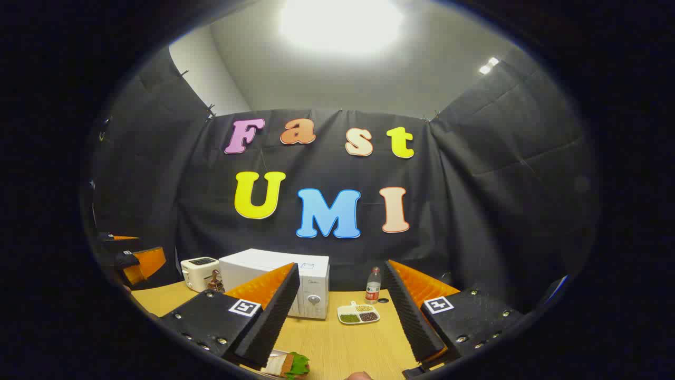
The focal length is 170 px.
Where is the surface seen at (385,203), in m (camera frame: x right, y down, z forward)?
(0.267, 0.063, 0.961)

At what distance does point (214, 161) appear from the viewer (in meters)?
0.921

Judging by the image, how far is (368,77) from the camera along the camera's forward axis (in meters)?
1.814

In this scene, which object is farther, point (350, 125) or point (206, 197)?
point (350, 125)

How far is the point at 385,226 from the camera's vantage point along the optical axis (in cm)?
92.0

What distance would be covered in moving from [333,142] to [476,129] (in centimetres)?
93.0

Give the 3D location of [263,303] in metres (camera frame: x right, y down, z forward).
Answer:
(-0.047, 0.076, 0.076)

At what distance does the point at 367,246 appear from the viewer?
0.883m

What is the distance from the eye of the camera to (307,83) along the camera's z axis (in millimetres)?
2010

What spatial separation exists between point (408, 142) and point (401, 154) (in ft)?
0.500

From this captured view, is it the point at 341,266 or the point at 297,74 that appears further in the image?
the point at 297,74

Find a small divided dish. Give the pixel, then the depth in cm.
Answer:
(358, 313), 49.3 cm

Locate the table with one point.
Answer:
(343, 343)

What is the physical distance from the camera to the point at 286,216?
90.8 cm

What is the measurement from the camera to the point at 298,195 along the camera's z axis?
949 mm

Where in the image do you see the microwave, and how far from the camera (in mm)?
[314, 290], 471 mm

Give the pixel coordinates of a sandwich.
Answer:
(290, 364)

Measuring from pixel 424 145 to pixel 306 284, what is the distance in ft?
3.909

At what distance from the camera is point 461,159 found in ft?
2.718

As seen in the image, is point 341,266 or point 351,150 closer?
point 341,266

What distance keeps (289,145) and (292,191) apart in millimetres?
358
